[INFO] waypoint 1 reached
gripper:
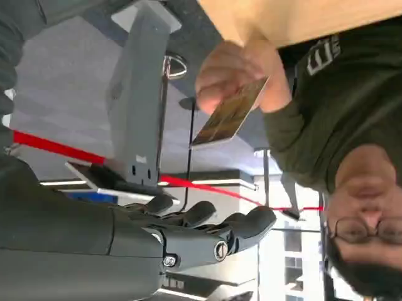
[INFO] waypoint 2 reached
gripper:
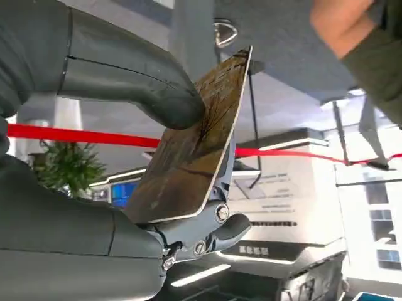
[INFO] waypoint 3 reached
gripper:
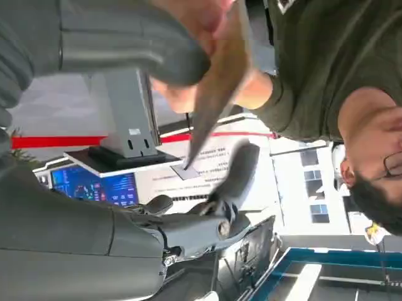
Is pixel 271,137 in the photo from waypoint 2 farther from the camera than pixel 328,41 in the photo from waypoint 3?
Yes
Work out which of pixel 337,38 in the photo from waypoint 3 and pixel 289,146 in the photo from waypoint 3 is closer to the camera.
pixel 337,38 in the photo from waypoint 3
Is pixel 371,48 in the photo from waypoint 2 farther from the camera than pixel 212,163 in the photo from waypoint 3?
No
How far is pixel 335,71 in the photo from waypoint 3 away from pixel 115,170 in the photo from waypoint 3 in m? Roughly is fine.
0.9
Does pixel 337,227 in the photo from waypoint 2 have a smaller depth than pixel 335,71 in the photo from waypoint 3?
No
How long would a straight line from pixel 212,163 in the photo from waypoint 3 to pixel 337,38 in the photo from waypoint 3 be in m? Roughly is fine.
5.1
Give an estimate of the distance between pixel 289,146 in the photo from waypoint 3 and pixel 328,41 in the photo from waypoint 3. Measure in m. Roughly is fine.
5.4
